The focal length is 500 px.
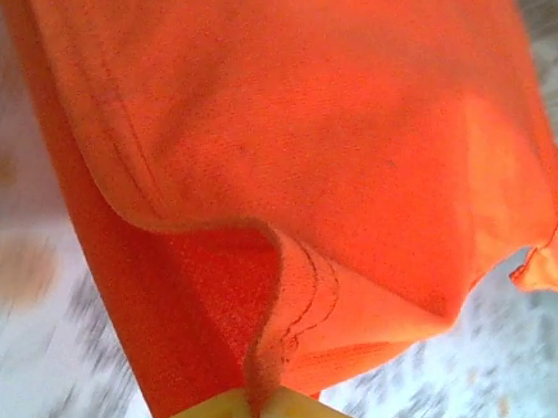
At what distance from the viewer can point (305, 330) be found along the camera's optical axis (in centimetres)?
10.5

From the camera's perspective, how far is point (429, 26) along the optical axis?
11.13 inches

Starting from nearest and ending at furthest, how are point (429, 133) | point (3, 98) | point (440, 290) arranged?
point (3, 98) → point (440, 290) → point (429, 133)

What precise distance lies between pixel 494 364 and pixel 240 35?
0.415m

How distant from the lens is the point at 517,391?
505 mm

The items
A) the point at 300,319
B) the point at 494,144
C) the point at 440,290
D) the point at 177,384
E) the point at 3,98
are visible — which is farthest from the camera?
the point at 494,144

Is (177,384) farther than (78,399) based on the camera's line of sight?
No

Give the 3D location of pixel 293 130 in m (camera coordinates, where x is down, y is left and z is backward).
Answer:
(-0.031, -0.005, -0.201)

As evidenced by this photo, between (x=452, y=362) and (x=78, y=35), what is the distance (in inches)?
14.87

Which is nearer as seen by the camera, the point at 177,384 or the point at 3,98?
the point at 177,384

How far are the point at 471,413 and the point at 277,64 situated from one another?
1.163ft

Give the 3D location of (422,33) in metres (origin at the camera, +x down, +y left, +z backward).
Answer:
(-0.094, -0.077, -0.276)

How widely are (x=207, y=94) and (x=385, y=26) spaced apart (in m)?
0.120

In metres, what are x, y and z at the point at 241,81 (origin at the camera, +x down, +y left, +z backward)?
(-0.049, 0.015, -0.194)

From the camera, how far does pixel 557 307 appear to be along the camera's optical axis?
0.672m

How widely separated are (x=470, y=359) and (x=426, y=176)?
27.1 centimetres

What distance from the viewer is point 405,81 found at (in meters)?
0.252

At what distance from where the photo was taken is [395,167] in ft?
0.750

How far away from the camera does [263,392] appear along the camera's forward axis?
8.4cm

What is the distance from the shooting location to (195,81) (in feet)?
0.605

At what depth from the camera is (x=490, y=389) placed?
46.0cm

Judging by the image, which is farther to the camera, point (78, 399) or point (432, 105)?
point (432, 105)

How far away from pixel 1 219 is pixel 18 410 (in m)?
0.070
